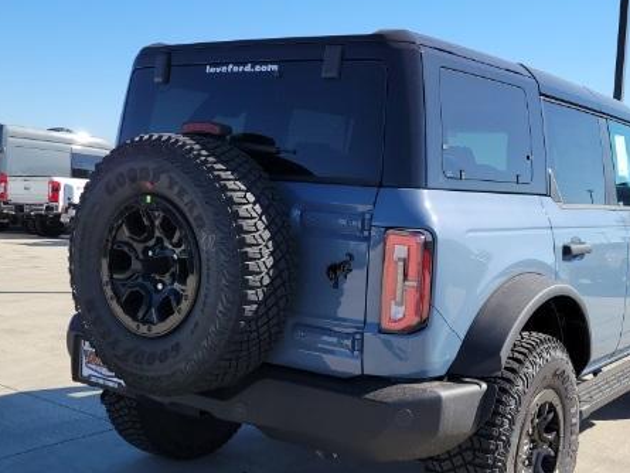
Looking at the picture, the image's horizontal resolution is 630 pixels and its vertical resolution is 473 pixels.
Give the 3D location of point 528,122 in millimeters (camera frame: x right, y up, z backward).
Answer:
(946, 504, -3389)

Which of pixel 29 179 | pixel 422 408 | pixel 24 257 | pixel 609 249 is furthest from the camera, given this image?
pixel 29 179

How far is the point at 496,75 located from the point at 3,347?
497 cm

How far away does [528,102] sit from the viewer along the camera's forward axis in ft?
11.2

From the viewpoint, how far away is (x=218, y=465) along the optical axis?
404cm

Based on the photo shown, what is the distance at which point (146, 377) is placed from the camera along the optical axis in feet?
8.88

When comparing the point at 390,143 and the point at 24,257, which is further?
the point at 24,257

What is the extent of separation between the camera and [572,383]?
3162 mm

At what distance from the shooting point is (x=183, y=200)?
102 inches

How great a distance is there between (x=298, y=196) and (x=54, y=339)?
4.84 metres

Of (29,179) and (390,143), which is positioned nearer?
(390,143)

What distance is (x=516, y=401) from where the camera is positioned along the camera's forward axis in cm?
279

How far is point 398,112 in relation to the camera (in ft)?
9.04

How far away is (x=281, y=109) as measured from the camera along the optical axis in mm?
3093

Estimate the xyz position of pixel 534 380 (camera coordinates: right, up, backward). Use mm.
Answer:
(839, -549, -2884)

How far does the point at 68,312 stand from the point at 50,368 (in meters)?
2.84

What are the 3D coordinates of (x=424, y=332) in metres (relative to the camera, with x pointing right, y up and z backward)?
(0.37, -0.32, -2.57)

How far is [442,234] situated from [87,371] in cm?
167

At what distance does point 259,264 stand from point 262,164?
0.62 meters

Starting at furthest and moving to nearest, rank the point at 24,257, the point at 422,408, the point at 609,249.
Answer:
the point at 24,257 → the point at 609,249 → the point at 422,408

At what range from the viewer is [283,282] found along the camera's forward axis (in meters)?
2.63

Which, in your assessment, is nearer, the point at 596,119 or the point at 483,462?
the point at 483,462

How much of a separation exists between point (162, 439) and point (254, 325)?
160 centimetres
